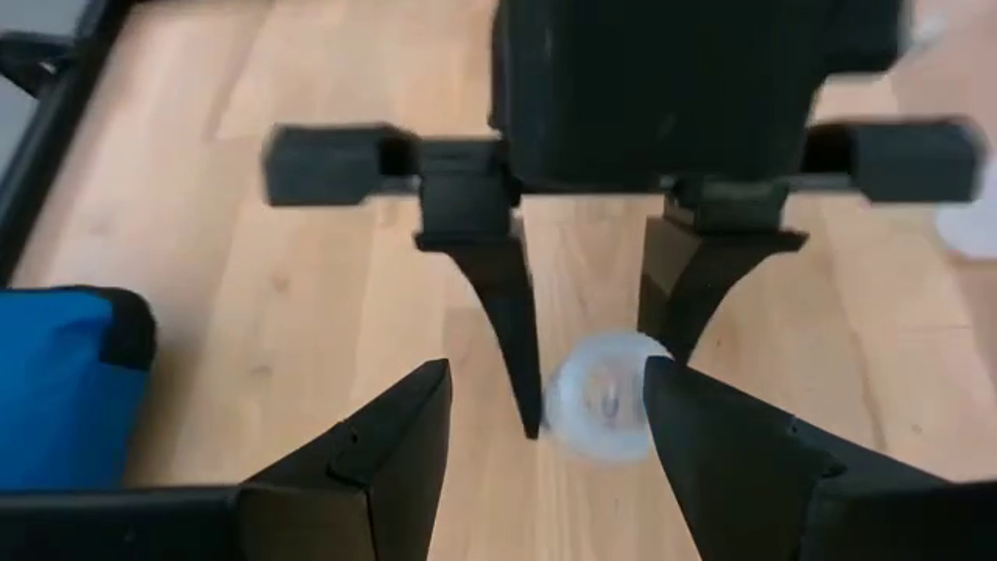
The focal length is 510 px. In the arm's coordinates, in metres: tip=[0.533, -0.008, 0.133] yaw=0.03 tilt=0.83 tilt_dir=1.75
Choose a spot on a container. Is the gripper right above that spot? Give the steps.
Container: at (605, 399)
Spot straight below the gripper: (576, 460)
Gap right in the picture ≈ 0.013 m
Gap up in the picture ≈ 0.001 m
Picture right, in the arm's axes = (cos(yaw), sin(yaw)) = (cos(0.03), sin(0.03)) = (1.000, 0.030)
Picture up, in the arm's axes = (-sin(yaw), cos(yaw)) = (-0.030, 1.000)
Move = gap right * picture right + gap up * picture up = 0.013 * (1.000, 0.030) + 0.001 * (-0.030, 1.000) = (0.013, 0.001) m
Target = tip + move = (0.533, -0.008) + (0.013, 0.001) = (0.546, -0.007) m
Length of the move = sqrt(0.013^2 + 0.001^2) = 0.013 m
Lined up (within 0.02 m)? 0.013 < 0.02, so yes
